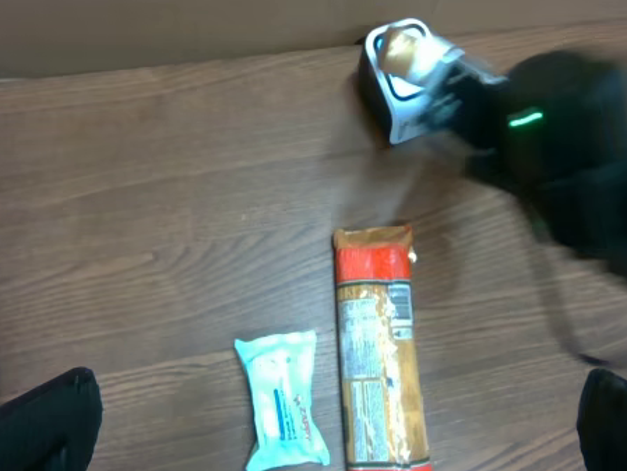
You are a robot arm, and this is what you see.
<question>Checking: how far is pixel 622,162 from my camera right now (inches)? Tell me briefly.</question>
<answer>The estimated depth of pixel 622,162 from the camera is 10.0 in.</answer>
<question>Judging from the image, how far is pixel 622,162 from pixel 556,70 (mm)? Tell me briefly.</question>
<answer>Taking depth into account, pixel 622,162 and pixel 556,70 are 68 mm apart.</answer>
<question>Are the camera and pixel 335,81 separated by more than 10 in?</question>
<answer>yes</answer>
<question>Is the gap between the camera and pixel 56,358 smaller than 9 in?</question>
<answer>no</answer>
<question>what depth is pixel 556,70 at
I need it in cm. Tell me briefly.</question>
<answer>Pixel 556,70 sits 26.9 cm from the camera.</answer>
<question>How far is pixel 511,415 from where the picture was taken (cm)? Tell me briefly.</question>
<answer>Pixel 511,415 appears at a camera distance of 48.9 cm.</answer>
